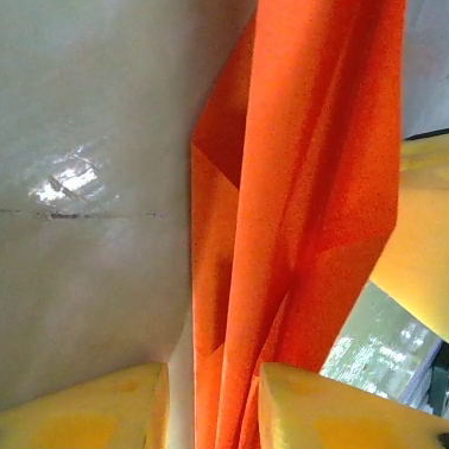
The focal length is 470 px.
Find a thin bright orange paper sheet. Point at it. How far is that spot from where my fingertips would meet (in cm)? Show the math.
Where the fingertips would meet: at (213, 355), depth: about 9.5 cm
Thin bright orange paper sheet: at (296, 141), depth: about 8.2 cm
Forward = object depth - fingertip depth = 8.2 - 9.5 = -1.3 cm
Right of the fingertips: about 1.4 cm
Down from the fingertips: about -4.2 cm
Straight-line distance = sqrt(forward^2 + right^2 + down^2) = sqrt((-1.3)^2 + 1.4^2 + (-4.2)^2) = 4.6 cm
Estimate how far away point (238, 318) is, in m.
0.090
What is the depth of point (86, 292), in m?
0.075
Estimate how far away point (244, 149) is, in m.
0.079
